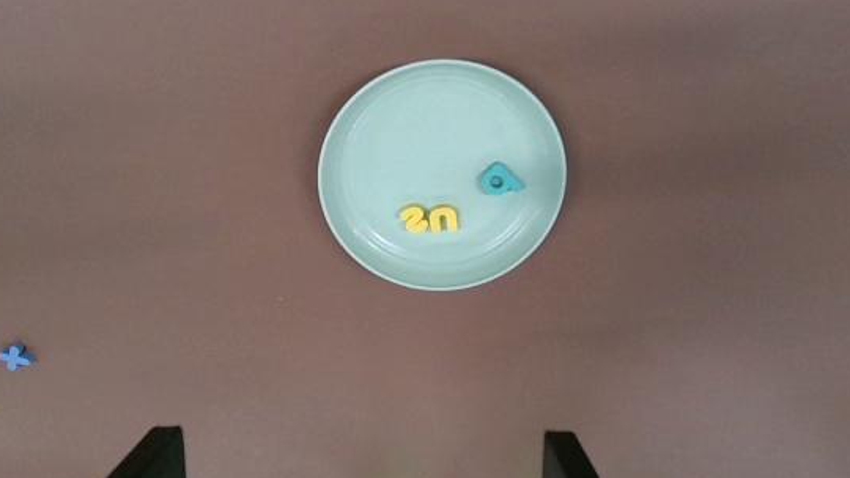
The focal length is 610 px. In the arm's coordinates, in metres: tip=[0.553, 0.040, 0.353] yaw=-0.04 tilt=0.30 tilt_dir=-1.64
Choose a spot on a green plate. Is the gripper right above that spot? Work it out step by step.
Green plate: pixel (414, 140)
Where the gripper would land: (394, 119)
Gap right in the picture ≈ 0.016 m
Gap up in the picture ≈ -0.018 m
Picture right, in the arm's axes = (cos(yaw), sin(yaw)) = (cos(-0.04), sin(-0.04)) = (0.999, -0.040)
Picture up, in the arm's axes = (-sin(yaw), cos(yaw)) = (0.040, 0.999)
Move = gap right × picture right + gap up × picture up = 0.016 × (0.999, -0.040) + (-0.018) × (0.040, 0.999) = (0.015, -0.019) m
Target = tip + move = (0.553, 0.040) + (0.015, -0.019) = (0.568, 0.021) m
Length of the move = √(0.015² + (-0.019)²) = 0.024 m
Lined up (within 0.02 m)? 0.024 ≥ 0.02, so no
